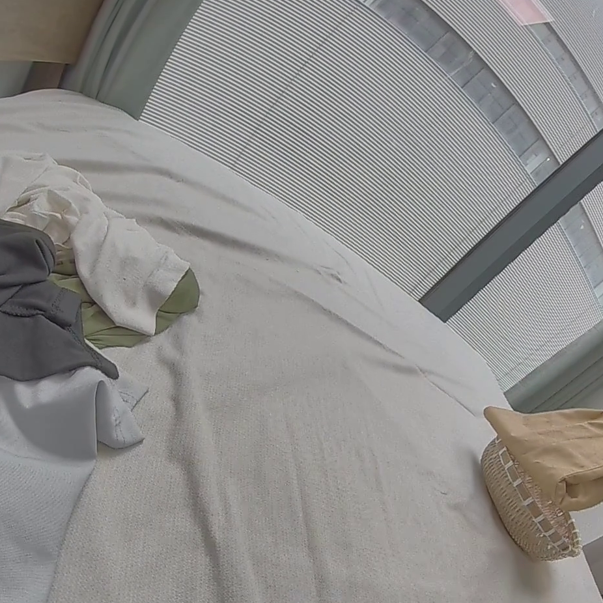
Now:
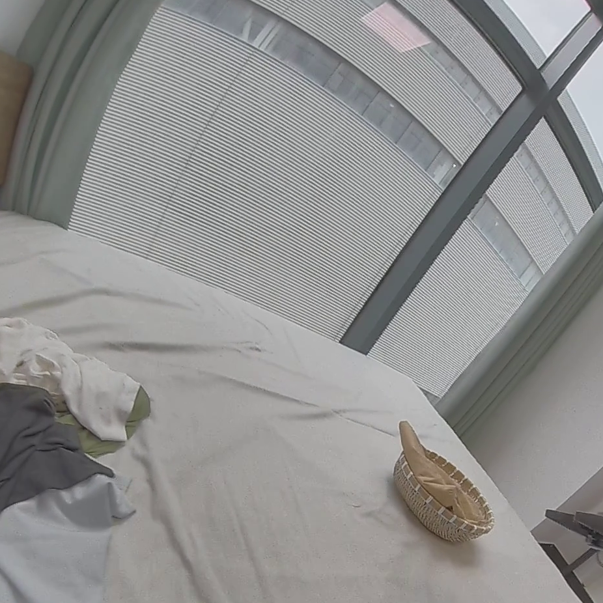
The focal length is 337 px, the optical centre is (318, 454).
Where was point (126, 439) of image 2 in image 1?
[154, 334]
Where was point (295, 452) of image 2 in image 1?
[378, 407]
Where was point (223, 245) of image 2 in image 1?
[311, 166]
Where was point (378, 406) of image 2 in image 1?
[462, 379]
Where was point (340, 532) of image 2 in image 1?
[425, 527]
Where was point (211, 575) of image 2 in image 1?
[247, 571]
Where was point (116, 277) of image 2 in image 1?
[184, 167]
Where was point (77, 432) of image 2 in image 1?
[81, 304]
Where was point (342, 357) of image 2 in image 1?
[423, 318]
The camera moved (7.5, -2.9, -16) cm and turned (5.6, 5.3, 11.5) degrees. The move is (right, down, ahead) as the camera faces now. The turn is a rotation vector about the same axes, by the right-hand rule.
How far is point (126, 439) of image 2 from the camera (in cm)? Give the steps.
Same point in image 1: (154, 334)
Lens distortion: too large to triangulate
Estimated depth ≈ 43.7 cm
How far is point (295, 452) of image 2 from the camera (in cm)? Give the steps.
Same point in image 1: (378, 407)
Lens distortion: small
Without the rotation = (378, 407) rotated by (-5.6, -5.3, -11.5) degrees = (339, 433)
Parallax in x = 339 − 295 = 44 px
Pixels from centre = 339 − 318 = 21 px
Depth = (focal length × move right − pixels from centre × move ahead) ÷ parallax = (337 × 7.5 − 21 × (-16)) ÷ 44 = (2527.5 − (-336)) ÷ 44 = 2863.5 ÷ 44 = 65.1 cm
